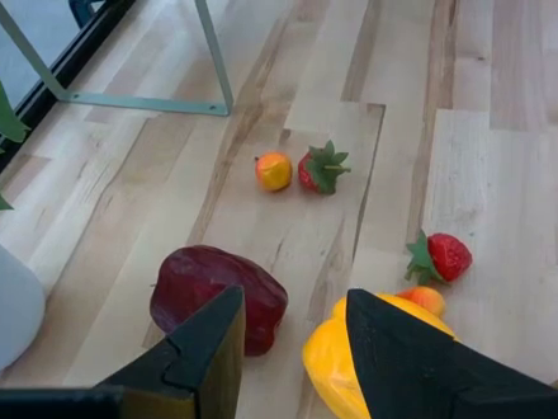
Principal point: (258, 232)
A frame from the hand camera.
Report the vector from the camera to the yellow pepper as three numbers in mm, with axes x right, y down, z forward. 35, 60, 209
